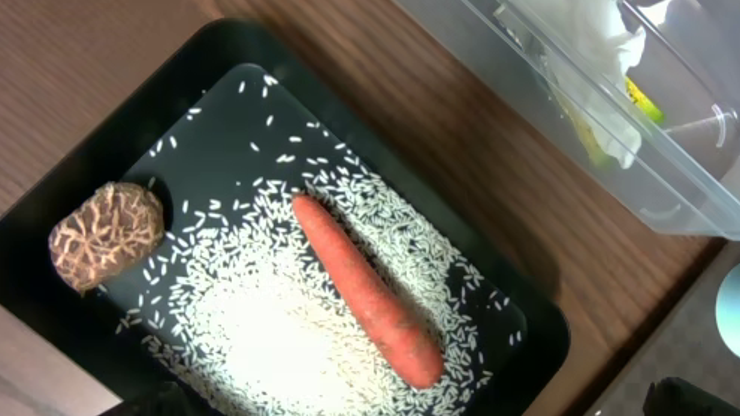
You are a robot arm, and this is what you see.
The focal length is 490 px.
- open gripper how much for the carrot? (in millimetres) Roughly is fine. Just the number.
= 23
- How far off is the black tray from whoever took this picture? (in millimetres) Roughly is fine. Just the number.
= 265
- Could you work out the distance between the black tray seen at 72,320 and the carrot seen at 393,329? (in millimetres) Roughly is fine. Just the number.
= 177
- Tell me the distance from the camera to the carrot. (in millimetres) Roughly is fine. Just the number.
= 277
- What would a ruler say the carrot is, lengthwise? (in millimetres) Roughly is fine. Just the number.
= 135
